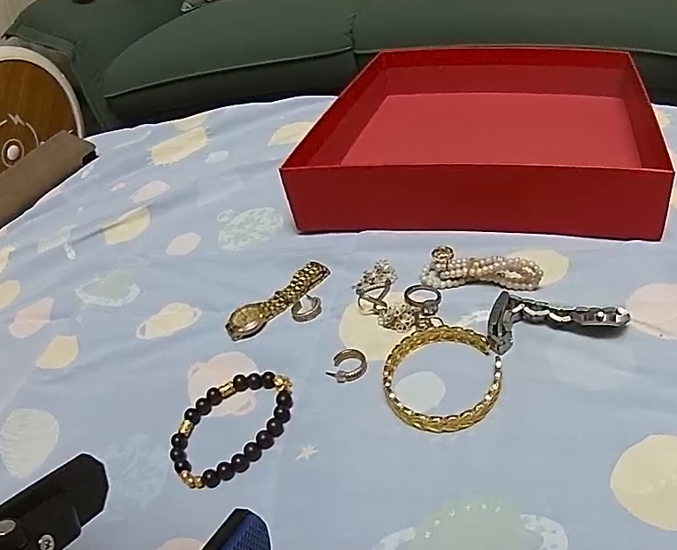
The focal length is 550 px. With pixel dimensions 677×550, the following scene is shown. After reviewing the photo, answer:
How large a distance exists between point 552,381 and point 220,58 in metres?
1.119

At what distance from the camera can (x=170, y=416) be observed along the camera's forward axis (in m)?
0.275

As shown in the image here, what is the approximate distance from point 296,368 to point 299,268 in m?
0.083

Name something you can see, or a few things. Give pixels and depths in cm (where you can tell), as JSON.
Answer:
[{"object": "pearl bracelet", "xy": [487, 270]}, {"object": "gold watch", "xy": [275, 303], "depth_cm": 32.3}, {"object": "empty red tray", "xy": [478, 199], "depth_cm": 31.3}, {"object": "gold bangle", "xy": [445, 378]}, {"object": "dark bead bracelet", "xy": [232, 431]}, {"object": "silver watch band", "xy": [558, 316]}]

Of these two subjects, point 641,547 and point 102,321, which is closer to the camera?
point 641,547

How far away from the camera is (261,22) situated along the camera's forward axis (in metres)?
1.122

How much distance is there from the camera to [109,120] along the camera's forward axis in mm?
1367

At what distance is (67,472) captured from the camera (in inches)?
5.35

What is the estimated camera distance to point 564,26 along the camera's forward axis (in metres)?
0.854

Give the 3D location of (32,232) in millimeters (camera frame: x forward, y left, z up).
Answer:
(521, 335, 55)

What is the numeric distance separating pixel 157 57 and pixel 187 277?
3.493 ft

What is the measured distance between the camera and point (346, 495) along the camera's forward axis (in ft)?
0.707

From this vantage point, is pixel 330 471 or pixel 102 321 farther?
pixel 102 321

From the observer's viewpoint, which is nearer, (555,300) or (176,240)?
(555,300)

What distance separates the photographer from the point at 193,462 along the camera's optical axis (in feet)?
0.814

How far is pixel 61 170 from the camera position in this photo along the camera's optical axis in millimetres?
617

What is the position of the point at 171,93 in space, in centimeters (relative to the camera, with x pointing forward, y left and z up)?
(122.5, 41.9, 43.5)

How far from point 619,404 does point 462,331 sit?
87mm
